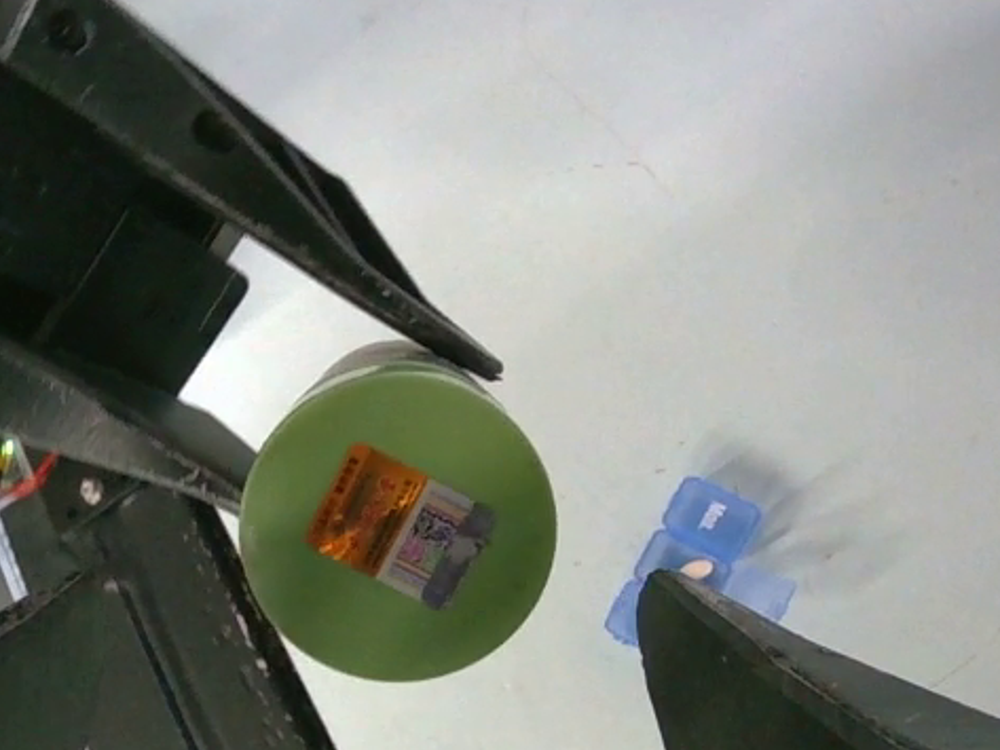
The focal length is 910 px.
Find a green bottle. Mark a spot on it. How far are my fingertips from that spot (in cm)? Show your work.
Where the fingertips would meet: pixel (372, 584), depth ≈ 14.9 cm
Green bottle: pixel (396, 527), depth ≈ 13.7 cm
Forward = object depth - fingertip depth = 13.7 - 14.9 = -1.2 cm
Right of the fingertips ≈ 0.4 cm
Down from the fingertips ≈ -1.0 cm
Total distance = √(forward² + right² + down²) = √((-1.2)² + 0.4² + (-1.0)²) = 1.6 cm
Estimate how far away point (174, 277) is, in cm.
23.3
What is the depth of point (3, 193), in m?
0.190
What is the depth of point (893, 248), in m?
0.448
